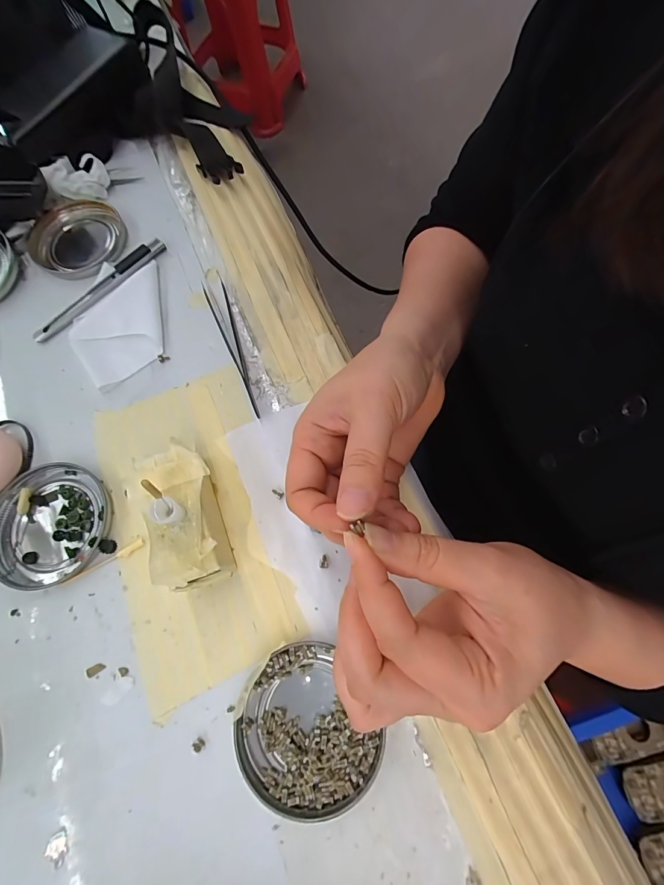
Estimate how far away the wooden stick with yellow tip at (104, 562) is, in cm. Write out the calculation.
Edges: (65, 583), (142, 538)
True size parallel to the image plane: about 5.7 cm
Size in the image = sqrt((142 - 65)^2 + (583 - 538)^2) = 89 px
Focal length: about 370 px
Depth = focal length * true size / size in the image = 370 * 5.7 / 89 = 23.7 cm
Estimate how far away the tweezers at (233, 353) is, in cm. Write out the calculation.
Edges: (203, 283), (256, 417)
True size parallel to the image plane: about 11.1 cm
Size in the image = sqrt((256 - 203)^2 + (417 - 283)^2) = 144 px
Depth = focal length * true size / size in the image = 370 * 11.1 / 144 = 28.5 cm
